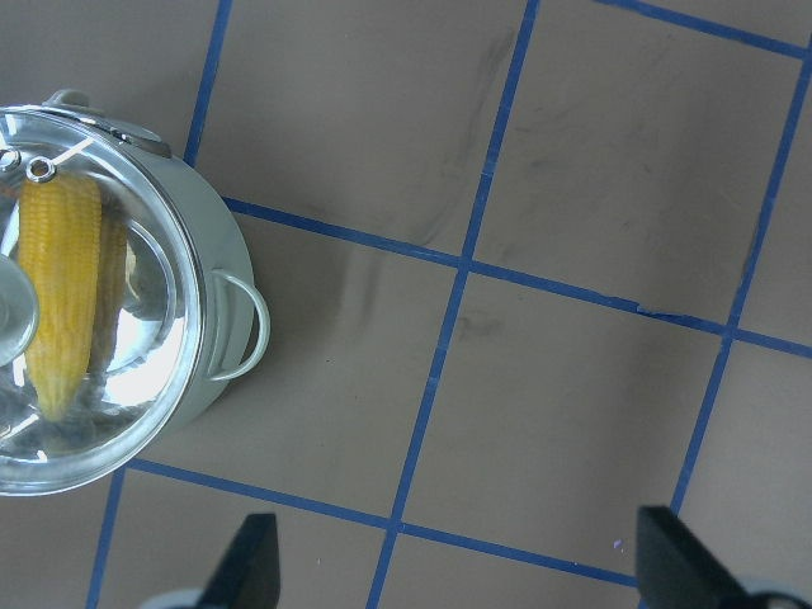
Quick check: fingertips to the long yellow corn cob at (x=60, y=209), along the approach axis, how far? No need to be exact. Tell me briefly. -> That'd be 0.25 meters.
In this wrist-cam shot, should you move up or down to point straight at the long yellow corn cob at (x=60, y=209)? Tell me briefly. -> Head up to aim at the long yellow corn cob at (x=60, y=209).
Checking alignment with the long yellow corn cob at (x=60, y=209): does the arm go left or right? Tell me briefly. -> Left, as far as I can tell.
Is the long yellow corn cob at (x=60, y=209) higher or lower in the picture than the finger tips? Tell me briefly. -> In the picture, the long yellow corn cob at (x=60, y=209) appears higher than the finger tips.
